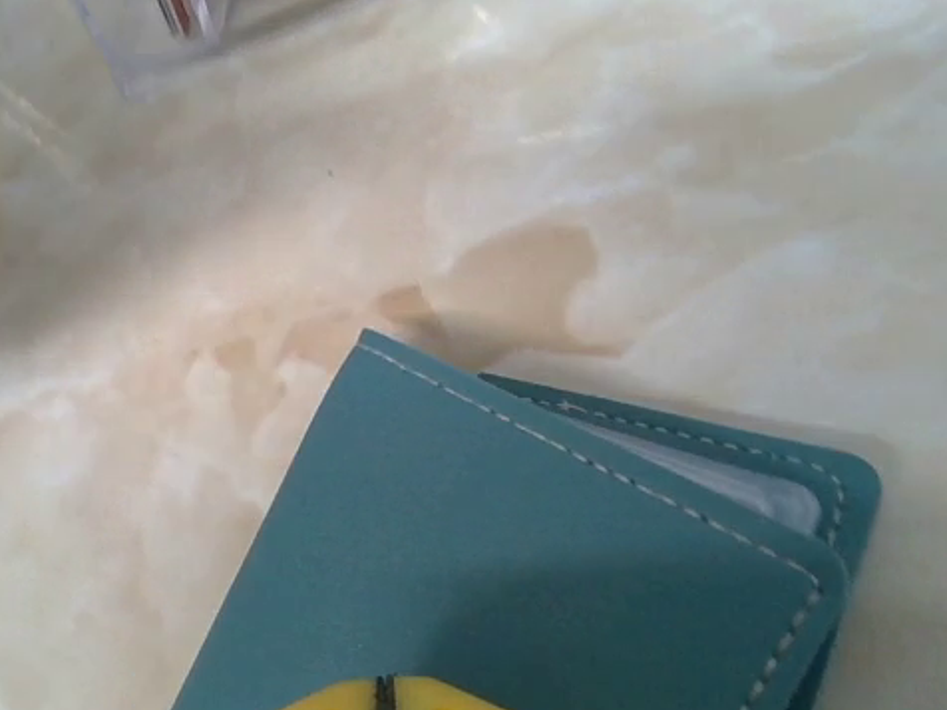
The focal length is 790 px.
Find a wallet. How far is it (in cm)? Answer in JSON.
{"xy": [621, 571], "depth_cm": 9.0}
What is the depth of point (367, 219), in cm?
14.3
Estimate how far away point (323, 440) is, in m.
0.107
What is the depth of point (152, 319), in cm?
15.9
